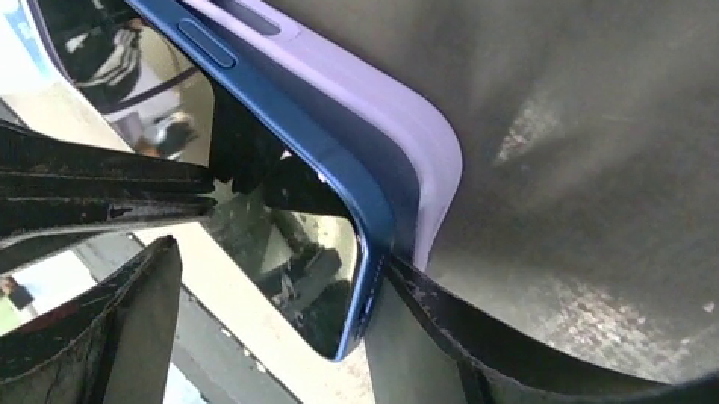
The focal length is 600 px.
Is it a move to the right to line the TCP up with the lavender phone case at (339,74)?
Yes.
